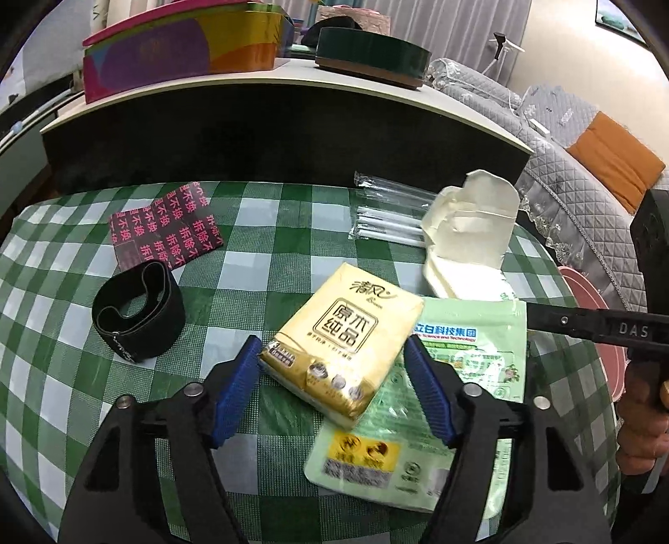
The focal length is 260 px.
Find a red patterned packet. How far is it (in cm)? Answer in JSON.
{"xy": [172, 231], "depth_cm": 14.9}
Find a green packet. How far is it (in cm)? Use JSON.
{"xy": [389, 460], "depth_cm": 9.2}
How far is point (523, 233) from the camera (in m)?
0.262
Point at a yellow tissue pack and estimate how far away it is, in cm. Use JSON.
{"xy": [333, 354], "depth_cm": 10.2}
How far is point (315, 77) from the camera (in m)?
0.174
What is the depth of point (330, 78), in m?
0.182
